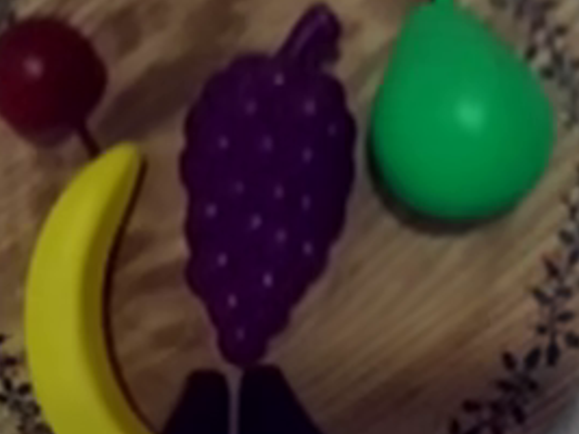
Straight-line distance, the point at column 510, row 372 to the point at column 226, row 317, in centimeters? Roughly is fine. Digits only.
12
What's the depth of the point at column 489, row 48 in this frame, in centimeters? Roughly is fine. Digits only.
29
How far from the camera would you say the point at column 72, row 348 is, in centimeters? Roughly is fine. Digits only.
33
